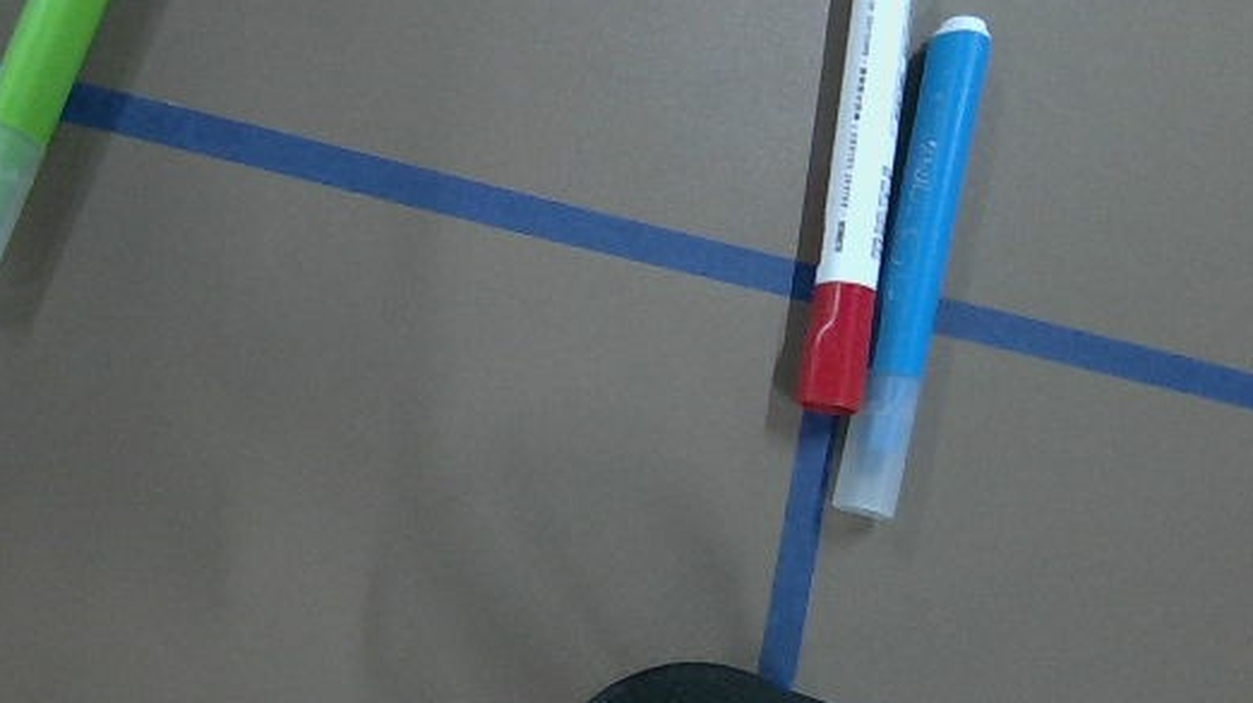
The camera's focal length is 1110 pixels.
- Were the blue pen at (872, 469) and the green pen at (61, 17) swapped, would the camera then see the blue pen at (872, 469) to the right or left of the green pen at (61, 17)?
- Left.
- From the viewpoint of someone standing in front of the camera but facing toward the lens, on which side, right or left, does the green pen at (61, 17) sit relative to the blue pen at (872, 469)?
- Right.
- Which side edge, right or left, could the red cap at (834, 368) reach only after the longer sideways trip?
- Left.
